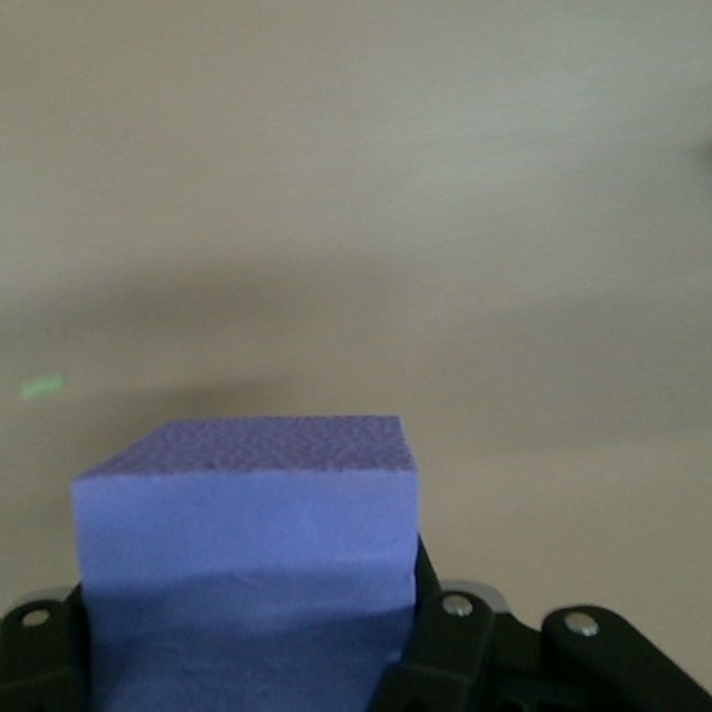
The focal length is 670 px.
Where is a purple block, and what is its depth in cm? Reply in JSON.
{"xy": [247, 547], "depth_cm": 11.1}
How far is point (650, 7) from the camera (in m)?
0.272
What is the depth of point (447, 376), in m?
0.295
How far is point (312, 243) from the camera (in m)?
0.289
